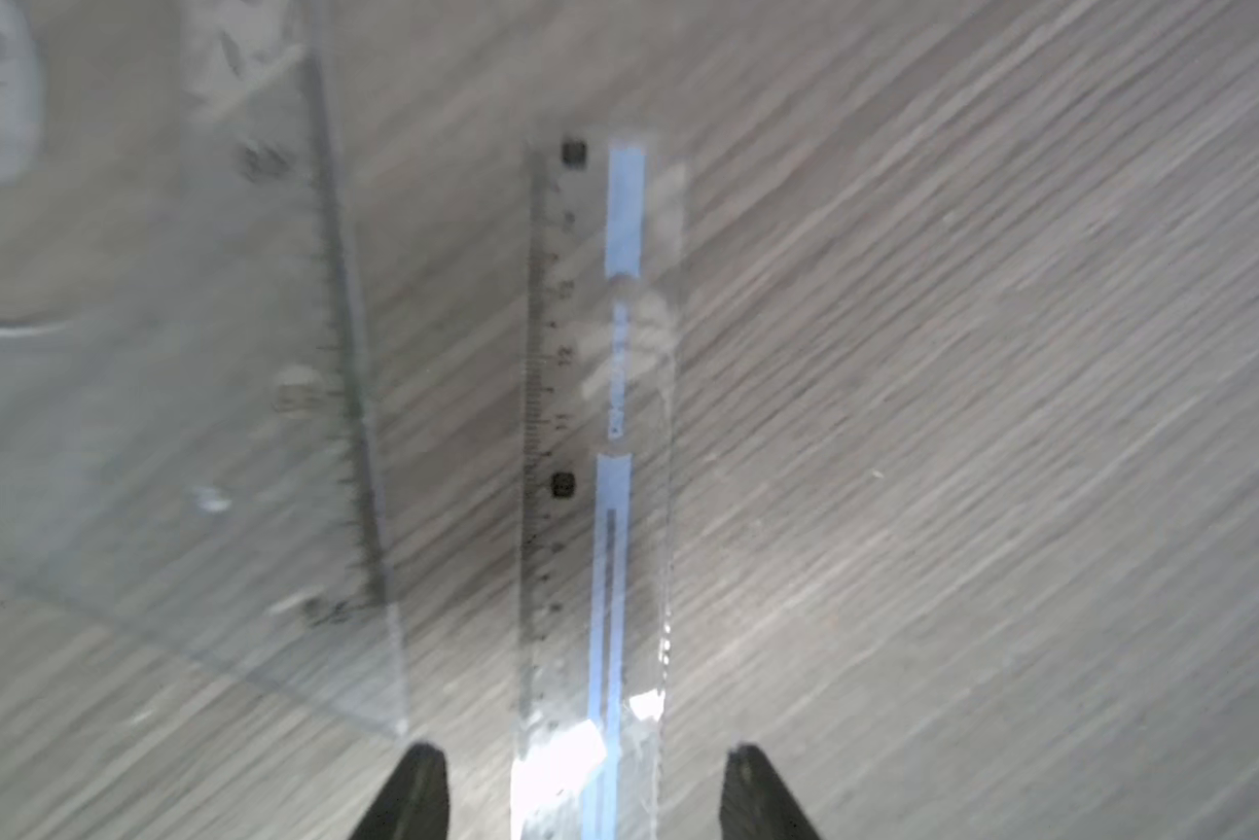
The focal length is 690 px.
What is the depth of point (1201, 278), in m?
0.12
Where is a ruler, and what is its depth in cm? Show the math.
Position in the image: (603, 333)
Endpoints: (519, 562), (670, 566)
Span in pixels = sqrt((670 - 519)**2 + (566 - 562)**2) = 151 px
Physical span ~ 2.5 cm
Distance = focal length * physical span / span in pixels = 690 * 2.5 / 151 = 11.4 cm
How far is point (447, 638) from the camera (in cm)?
11.5
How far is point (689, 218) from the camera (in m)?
0.11
